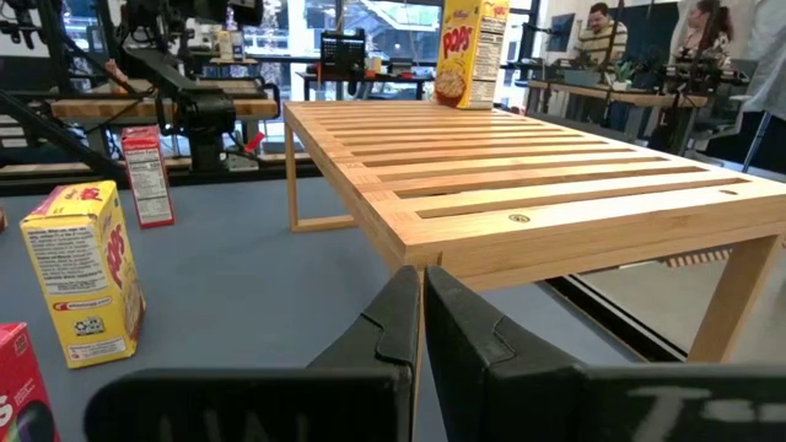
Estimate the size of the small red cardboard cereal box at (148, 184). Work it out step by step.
True span: about 13.3 cm
Edges: (138, 128), (156, 226)
Span in the image = sqrt((156 - 138)^2 + (226 - 128)^2) = 100 px
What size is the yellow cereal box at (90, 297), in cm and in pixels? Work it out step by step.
True span: about 13.7 cm
Edges: (63, 187), (106, 359)
Span in the image = sqrt((106 - 63)^2 + (359 - 187)^2) = 177 px
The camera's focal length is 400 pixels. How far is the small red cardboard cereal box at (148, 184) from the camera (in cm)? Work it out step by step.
Depth = focal length * true span / span in the image = 400 * 13.3 / 100 = 53.2 cm
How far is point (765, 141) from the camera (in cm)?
298.3
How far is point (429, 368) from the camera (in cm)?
30.0
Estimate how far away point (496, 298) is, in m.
0.416
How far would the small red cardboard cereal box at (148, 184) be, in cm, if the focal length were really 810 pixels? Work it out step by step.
Depth = focal length * true span / span in the image = 810 * 13.3 / 100 = 107.7 cm
